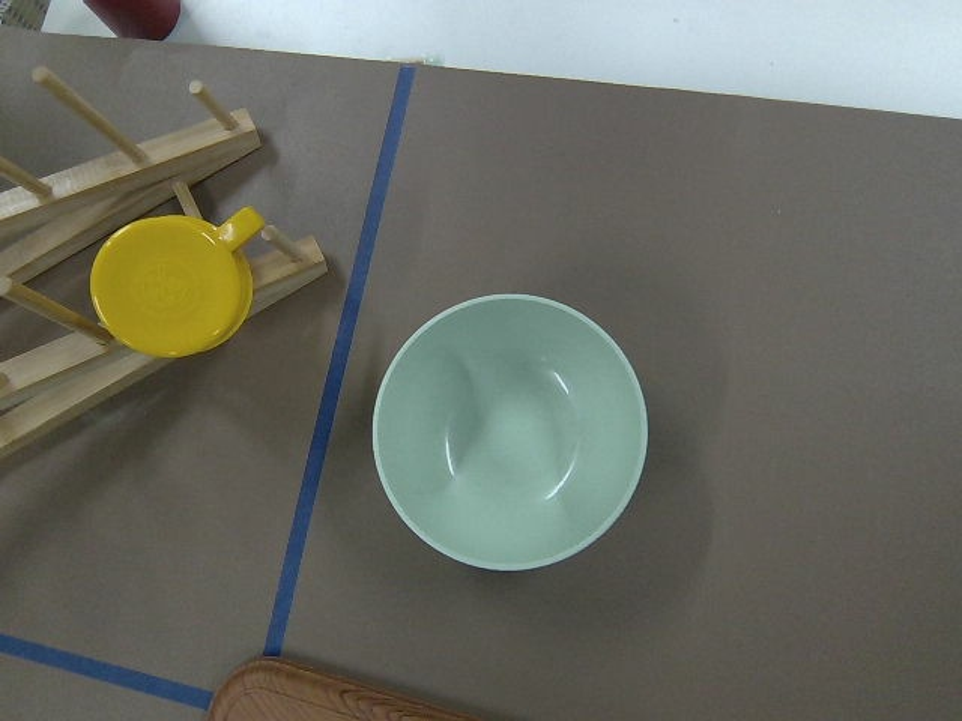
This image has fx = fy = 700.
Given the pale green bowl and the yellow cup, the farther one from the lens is the pale green bowl.
